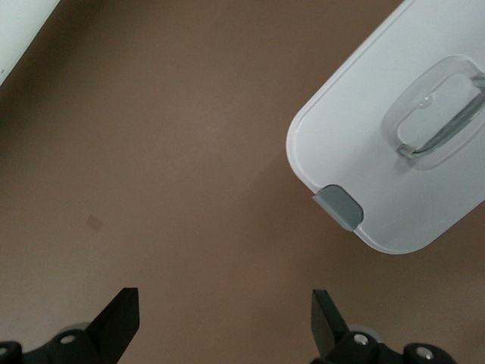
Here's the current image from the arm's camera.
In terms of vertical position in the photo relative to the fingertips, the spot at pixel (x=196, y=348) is further down.
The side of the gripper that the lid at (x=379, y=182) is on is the right.
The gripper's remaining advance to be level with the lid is 19.1cm.
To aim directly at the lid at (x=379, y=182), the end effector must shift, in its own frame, up.
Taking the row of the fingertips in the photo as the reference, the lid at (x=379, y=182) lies above it.
